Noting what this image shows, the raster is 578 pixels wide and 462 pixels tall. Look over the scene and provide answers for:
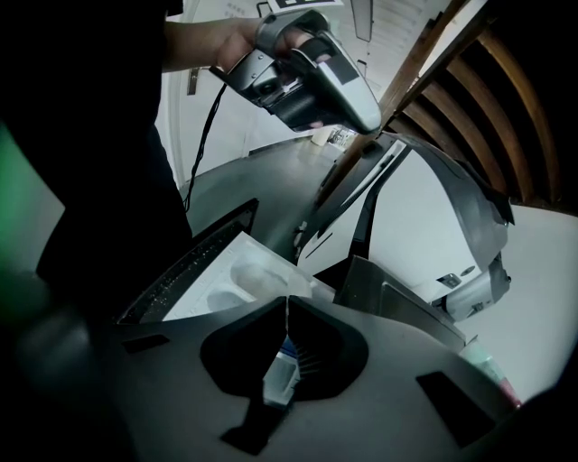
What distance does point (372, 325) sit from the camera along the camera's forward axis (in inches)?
2.19

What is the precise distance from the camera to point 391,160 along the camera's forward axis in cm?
36.8

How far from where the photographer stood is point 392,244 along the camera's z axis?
32.1 centimetres

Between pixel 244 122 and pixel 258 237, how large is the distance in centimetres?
158.8

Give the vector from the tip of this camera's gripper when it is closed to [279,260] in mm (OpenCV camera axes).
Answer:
(-3, -12, 75)

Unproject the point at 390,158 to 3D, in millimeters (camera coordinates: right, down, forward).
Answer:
(359, -250, 374)

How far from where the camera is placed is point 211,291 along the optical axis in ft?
0.46

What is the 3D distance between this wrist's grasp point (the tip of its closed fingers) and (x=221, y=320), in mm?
53

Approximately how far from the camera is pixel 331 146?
3.82 metres

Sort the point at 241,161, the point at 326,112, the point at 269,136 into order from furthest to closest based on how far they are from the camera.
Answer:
the point at 269,136 → the point at 241,161 → the point at 326,112

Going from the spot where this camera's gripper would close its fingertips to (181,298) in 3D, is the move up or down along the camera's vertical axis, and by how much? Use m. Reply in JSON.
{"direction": "down", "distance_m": 0.024}

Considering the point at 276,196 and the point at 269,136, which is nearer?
the point at 276,196

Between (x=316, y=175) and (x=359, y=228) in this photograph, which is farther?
(x=316, y=175)

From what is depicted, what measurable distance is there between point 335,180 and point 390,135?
91.9 cm

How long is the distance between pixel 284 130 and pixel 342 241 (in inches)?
112.01

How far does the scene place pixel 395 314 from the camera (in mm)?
138

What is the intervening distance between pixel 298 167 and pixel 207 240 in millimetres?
2396

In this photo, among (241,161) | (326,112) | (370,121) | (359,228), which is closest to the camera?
(370,121)

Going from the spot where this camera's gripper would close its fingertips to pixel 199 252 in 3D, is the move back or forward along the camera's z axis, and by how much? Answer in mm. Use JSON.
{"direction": "forward", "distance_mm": 33}

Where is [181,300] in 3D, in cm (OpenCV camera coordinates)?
(-11.8, 7.9, 11.9)

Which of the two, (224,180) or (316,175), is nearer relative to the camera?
(224,180)

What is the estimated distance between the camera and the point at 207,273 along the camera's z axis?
0.15 metres

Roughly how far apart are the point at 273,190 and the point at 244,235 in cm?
156.5

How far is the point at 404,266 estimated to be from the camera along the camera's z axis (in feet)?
0.97

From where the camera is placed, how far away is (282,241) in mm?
1271

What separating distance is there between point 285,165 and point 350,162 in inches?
51.41

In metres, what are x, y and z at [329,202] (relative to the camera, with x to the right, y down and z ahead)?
(0.260, -0.170, 0.813)
